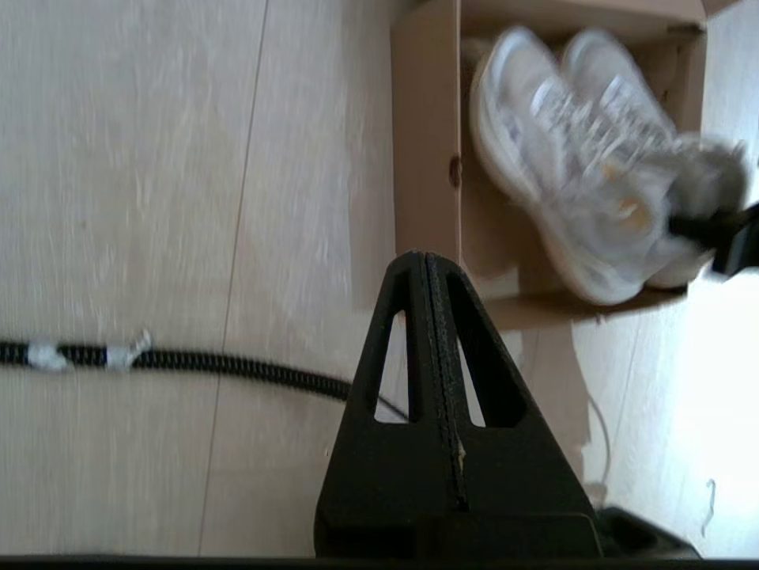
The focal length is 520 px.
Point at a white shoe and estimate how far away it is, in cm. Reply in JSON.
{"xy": [549, 143], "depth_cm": 49.4}
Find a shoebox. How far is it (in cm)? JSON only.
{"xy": [489, 236], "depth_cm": 61.6}
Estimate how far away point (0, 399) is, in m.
0.432
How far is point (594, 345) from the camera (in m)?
0.738
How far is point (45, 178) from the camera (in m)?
0.419
